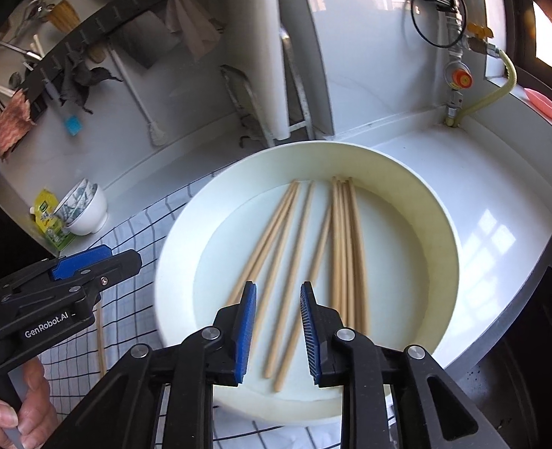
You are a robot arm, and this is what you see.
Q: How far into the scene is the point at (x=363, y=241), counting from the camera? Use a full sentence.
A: The camera is separated from the point at (x=363, y=241) by 0.237m.
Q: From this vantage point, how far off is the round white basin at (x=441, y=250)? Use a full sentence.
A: From the viewpoint of this photo, the round white basin at (x=441, y=250) is 0.174m away.
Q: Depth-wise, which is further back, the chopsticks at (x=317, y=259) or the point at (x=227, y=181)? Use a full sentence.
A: Looking at the chopsticks at (x=317, y=259) and the point at (x=227, y=181), the one further back is the point at (x=227, y=181).
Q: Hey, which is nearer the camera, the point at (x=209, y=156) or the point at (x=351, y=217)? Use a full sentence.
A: When the point at (x=209, y=156) and the point at (x=351, y=217) are compared by distance to the camera, the closer is the point at (x=351, y=217).
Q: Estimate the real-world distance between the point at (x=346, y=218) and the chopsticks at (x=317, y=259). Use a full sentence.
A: The point at (x=346, y=218) and the chopsticks at (x=317, y=259) sit about 0.060m from each other.
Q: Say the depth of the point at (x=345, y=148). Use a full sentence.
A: The camera depth at the point at (x=345, y=148) is 0.258m.
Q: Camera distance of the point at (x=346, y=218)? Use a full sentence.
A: The camera depth at the point at (x=346, y=218) is 0.254m.
